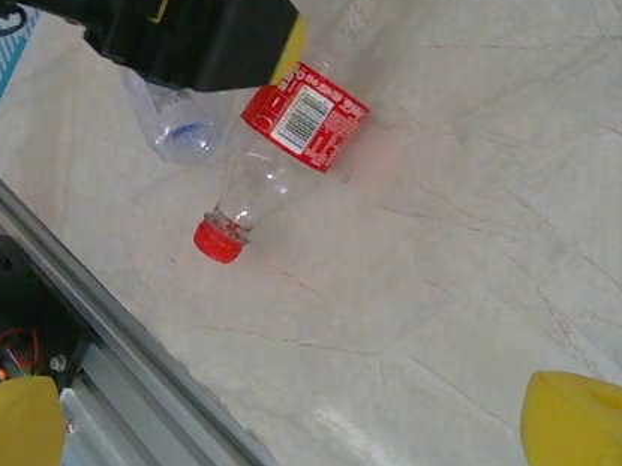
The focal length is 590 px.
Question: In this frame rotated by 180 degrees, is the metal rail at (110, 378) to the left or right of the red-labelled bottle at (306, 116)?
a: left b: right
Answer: b

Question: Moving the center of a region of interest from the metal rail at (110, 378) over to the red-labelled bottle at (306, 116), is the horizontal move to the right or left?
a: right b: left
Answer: a

